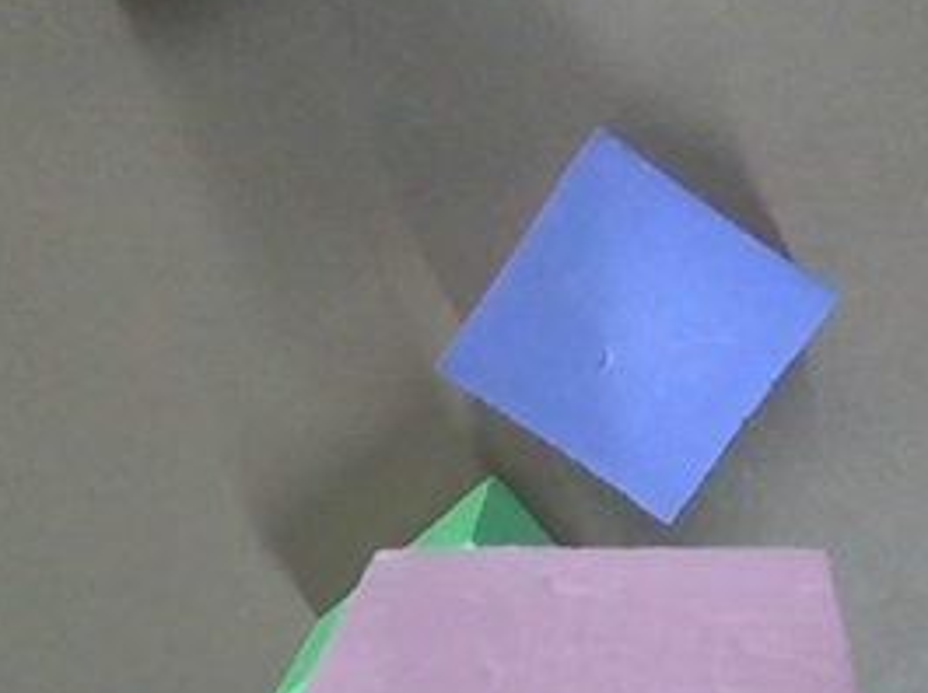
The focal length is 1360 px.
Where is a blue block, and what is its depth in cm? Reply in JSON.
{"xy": [635, 330], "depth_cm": 27.9}
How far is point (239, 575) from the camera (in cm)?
34.4
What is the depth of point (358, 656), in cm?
14.0
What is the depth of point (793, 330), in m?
0.281
